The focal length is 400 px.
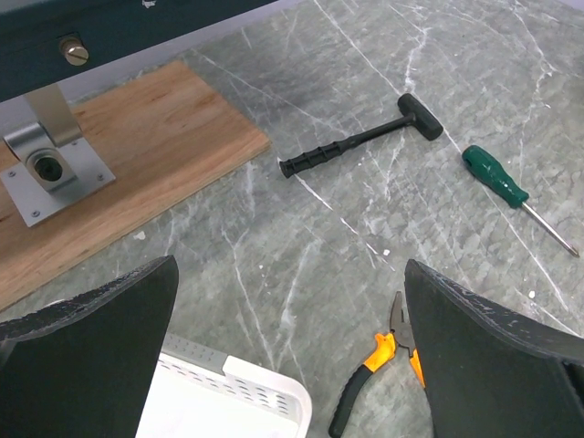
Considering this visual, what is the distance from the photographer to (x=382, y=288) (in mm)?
376

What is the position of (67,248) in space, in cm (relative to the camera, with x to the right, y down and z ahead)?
(-22.7, 3.0, 40.5)

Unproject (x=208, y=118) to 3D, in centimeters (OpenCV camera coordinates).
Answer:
(-10.6, -12.8, 50.6)

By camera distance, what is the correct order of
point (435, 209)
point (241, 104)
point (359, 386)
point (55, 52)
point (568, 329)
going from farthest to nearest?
point (241, 104) → point (435, 209) → point (568, 329) → point (359, 386) → point (55, 52)

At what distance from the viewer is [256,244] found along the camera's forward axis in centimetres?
41.2

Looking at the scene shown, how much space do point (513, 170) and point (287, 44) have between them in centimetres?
38.0

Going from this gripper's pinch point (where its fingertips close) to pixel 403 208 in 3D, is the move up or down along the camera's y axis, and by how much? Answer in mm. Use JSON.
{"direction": "up", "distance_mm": 30}

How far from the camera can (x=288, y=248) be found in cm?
40.7

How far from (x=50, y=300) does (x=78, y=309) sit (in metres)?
0.352

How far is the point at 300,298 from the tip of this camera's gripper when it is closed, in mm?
233

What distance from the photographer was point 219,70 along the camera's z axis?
0.583m

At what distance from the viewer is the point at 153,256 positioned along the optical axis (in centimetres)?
40.9

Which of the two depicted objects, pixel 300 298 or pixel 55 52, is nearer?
pixel 55 52

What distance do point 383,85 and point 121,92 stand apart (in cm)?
36.1

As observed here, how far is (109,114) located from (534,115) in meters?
0.556

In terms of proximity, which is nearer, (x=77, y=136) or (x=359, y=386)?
(x=359, y=386)

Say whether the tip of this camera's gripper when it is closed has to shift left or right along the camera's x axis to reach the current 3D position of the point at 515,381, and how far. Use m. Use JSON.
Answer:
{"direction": "right", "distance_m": 0.041}

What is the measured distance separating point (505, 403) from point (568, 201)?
44.5 cm

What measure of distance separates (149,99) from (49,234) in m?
0.219

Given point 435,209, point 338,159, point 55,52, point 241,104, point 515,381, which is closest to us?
point 515,381

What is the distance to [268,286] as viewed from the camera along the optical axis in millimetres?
384

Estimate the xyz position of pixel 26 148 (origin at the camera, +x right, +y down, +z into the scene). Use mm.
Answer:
(-268, -71, 404)

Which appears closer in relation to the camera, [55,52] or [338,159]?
[55,52]

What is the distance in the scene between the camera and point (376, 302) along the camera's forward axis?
36.9 cm

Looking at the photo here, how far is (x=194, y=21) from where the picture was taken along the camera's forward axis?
22.6 cm

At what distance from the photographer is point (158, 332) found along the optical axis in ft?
0.432

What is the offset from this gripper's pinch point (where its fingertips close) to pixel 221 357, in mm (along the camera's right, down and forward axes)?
(-47, 74, 115)
